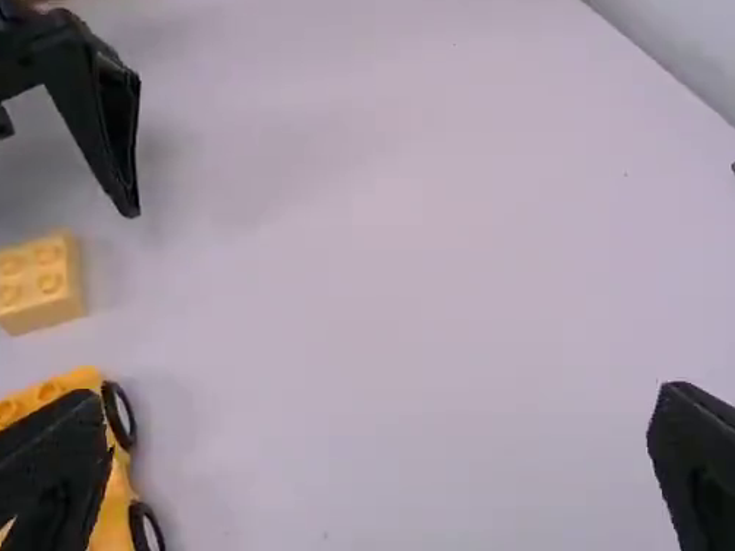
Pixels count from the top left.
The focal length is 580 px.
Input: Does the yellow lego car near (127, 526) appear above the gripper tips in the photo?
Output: No
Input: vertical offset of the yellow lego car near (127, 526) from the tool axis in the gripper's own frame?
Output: Down 100mm
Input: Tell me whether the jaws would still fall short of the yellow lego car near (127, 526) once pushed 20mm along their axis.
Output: Yes
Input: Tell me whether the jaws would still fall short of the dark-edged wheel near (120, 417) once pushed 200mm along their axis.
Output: No
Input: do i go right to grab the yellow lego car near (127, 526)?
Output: No
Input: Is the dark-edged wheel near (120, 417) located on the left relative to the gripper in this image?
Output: Yes
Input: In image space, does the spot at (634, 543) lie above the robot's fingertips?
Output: No
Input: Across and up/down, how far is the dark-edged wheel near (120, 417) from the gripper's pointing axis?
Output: Left 99mm, down 93mm
